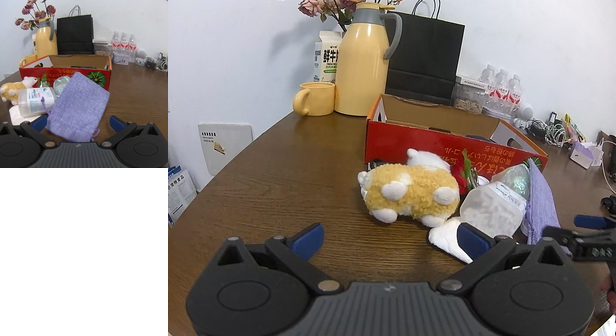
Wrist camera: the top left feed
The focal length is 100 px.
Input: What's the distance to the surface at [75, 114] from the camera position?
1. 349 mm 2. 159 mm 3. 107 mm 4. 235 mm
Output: 2.
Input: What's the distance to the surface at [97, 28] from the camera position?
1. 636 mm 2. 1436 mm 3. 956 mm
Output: 1.
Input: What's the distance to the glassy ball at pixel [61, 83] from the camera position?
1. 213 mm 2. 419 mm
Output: 1.
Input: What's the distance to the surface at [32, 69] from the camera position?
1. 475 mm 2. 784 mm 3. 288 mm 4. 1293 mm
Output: 3.
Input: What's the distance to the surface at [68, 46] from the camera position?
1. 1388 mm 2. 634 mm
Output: 2.
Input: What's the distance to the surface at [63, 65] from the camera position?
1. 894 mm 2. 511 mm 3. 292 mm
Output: 2.
